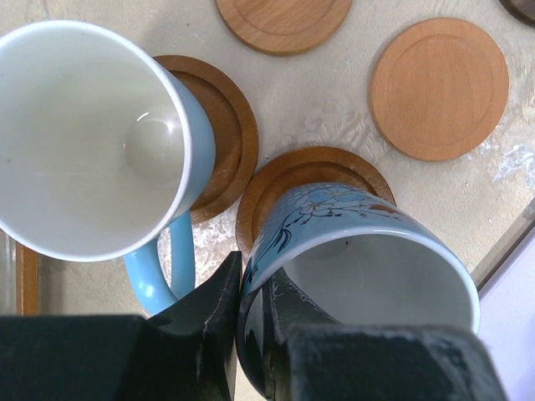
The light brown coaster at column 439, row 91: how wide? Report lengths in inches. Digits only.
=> 3.5
